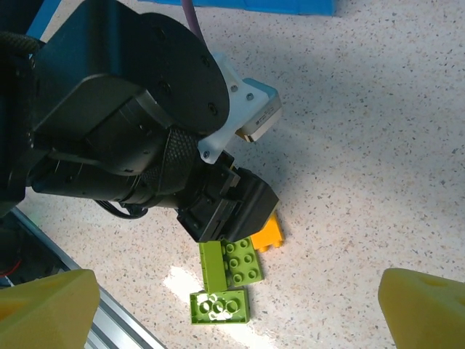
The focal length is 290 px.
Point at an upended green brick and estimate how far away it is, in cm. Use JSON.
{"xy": [215, 283], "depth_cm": 28.4}
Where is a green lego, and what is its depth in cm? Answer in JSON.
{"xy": [227, 307], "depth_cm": 29.4}
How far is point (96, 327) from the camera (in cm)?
36.1
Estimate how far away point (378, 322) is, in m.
0.253
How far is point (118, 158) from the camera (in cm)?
12.9
